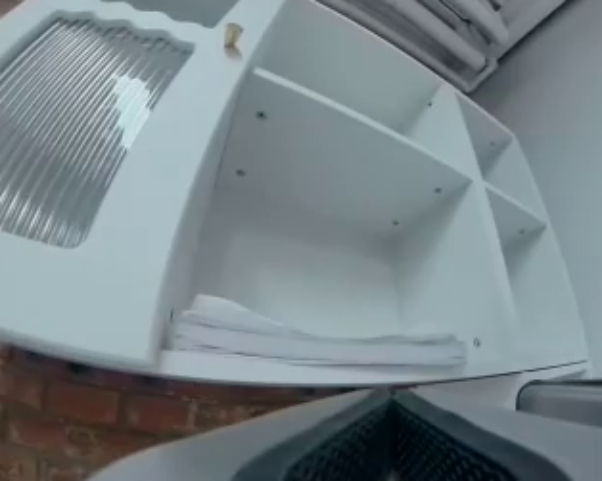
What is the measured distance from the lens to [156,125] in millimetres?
230

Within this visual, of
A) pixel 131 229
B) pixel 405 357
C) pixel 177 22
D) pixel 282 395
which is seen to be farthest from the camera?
pixel 282 395

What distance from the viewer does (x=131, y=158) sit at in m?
0.211

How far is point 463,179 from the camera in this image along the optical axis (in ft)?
1.410

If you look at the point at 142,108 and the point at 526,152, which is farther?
the point at 526,152

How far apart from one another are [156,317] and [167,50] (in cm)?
27.0

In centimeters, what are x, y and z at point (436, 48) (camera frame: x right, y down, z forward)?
(53.0, -85.1, 103.0)

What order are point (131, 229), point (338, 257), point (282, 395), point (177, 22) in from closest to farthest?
point (131, 229) < point (177, 22) < point (282, 395) < point (338, 257)

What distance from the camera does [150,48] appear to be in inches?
10.81

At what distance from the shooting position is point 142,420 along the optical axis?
0.390 metres

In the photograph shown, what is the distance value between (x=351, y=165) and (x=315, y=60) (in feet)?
1.015

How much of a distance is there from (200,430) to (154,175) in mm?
394

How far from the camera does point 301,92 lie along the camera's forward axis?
1.124 ft

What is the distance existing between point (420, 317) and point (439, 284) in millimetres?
74

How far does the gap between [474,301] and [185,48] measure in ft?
1.625

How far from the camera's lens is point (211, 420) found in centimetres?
42.1

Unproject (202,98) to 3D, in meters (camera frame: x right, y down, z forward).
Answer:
(-0.094, -0.127, 0.258)

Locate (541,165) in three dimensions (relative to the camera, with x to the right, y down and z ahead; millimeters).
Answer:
(891, -308, 831)

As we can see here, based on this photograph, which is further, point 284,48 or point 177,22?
point 284,48

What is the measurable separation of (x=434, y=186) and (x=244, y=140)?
0.315m

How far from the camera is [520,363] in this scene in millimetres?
283

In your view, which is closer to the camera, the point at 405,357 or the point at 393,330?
the point at 405,357

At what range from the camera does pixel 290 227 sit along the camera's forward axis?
0.541 metres
